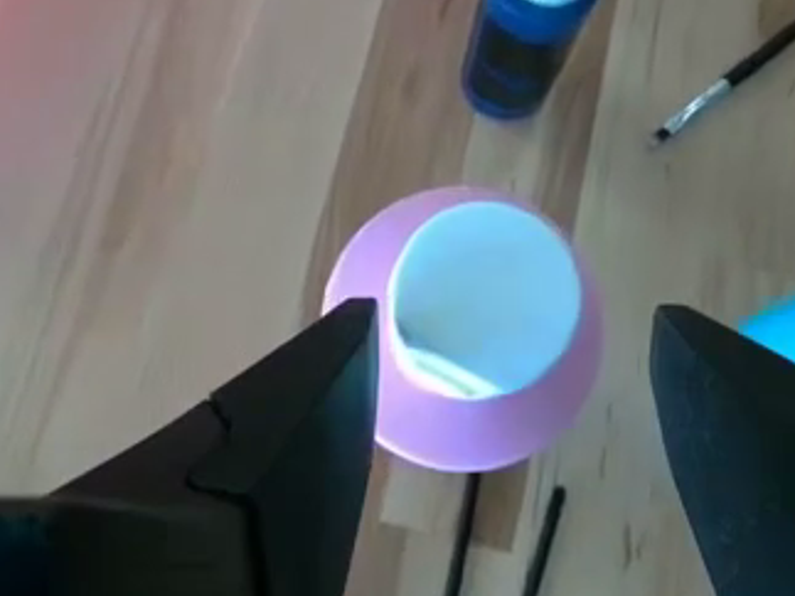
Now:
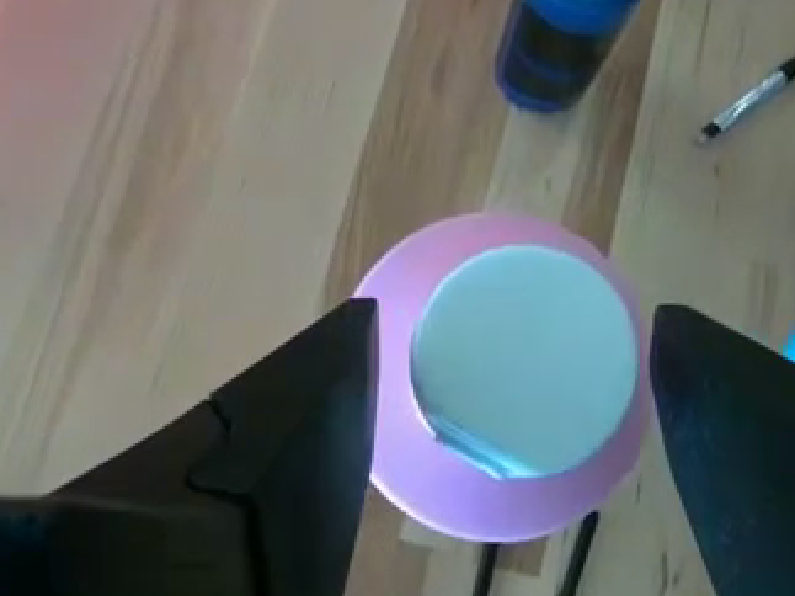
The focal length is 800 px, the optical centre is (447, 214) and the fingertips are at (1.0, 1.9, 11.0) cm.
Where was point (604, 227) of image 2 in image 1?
[565, 225]
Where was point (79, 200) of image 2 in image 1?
[71, 205]
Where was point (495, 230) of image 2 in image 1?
[458, 195]
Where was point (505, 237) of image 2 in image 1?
[467, 198]
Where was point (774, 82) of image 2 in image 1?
[718, 89]
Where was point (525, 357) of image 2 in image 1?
[492, 297]
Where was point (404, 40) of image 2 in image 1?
[376, 54]
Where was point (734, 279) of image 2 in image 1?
[688, 272]
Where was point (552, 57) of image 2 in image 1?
[513, 67]
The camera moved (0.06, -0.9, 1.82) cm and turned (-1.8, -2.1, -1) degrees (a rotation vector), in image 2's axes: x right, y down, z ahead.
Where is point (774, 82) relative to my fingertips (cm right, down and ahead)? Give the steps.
Same point in image 1: (718, 89)
Lens distortion: small
Corrected for the turn = (718, 89) rotated by (1.8, 2.1, 1) degrees = (755, 66)
Shift in x = 755 - 774 = -19 px
Pixels from centre = 755 - 447 = 308 px
Depth = (focal length * move right - pixels from centre * move ahead) / shift = (800 * 0.06 - 308 * 1.82) / (-19) = (48 - 560.56) / (-19) = -512.56 / (-19) = 27.0 cm
Right of the camera = (x - centre x) * depth / focal length = (774 - 447) * 27.0 / 800 = 11.0 cm
Down from the camera = (y - centre y) * depth / focal length = (82 - 214) * 27.0 / 800 = -4.5 cm
From the fingertips = (right, down, depth) - fingertips = (11.0, -4.5, 27.0) - (1.0, 1.9, 11.0) = (10.0, -6.4, 16.0) cm
Between the fingers? no
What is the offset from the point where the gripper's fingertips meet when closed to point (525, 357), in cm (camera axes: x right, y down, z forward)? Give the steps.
Same point in image 1: (492, 297)
Lens distortion: small
Corrected for the turn = (492, 297) rotated by (1.8, 2.1, 1) degrees = (520, 273)
Shift in y = 273 - 357 = -84 px
Pixels from centre = 273 - 214 = 59 px
Depth = (focal length * move down - pixels from centre * move ahead) / shift = (800 * (-0.9) - 59 * 1.82) / (-84) = (-720 - 107.38) / (-84) = -827.38 / (-84) = 9.8 cm
Right of the camera = (x - centre x) * depth / focal length = (525 - 447) * 9.8 / 800 = 1.0 cm
Down from the camera = (y - centre y) * depth / focal length = (357 - 214) * 9.8 / 800 = 1.8 cm
From the fingertips = (right, down, depth) - fingertips = (1.0, 1.8, 9.8) - (1.0, 1.9, 11.0) = (0.0, -0.1, -1.2) cm
Between the fingers? yes
